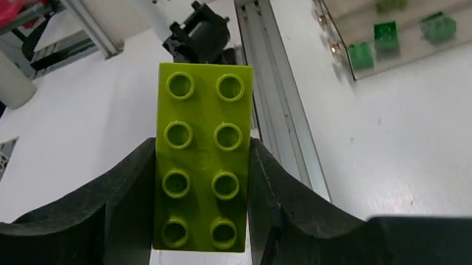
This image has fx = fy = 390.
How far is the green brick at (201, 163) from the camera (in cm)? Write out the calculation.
Actual size ≈ 6.2 cm
Endpoints: (197, 251), (206, 64)
Size in the image = √((206 - 197)² + (251 - 64)²) = 187 px
Distance = focal length × actual size / size in the image = 390 × 6.2 / 187 = 12.9 cm
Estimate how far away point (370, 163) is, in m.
0.44
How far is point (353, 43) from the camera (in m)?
0.57
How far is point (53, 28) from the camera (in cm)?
117.5
